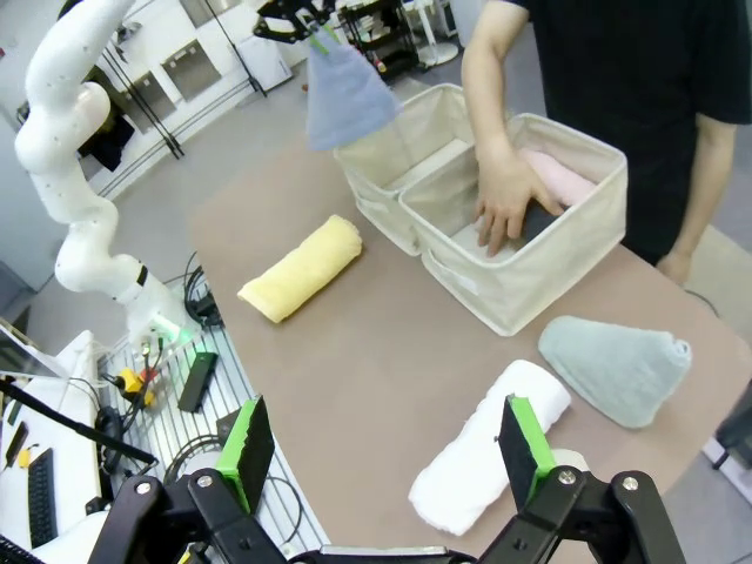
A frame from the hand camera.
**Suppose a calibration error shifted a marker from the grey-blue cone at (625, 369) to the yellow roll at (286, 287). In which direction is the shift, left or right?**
Left

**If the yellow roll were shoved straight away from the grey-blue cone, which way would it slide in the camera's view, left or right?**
Left

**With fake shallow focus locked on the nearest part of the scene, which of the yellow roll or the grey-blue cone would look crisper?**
The grey-blue cone

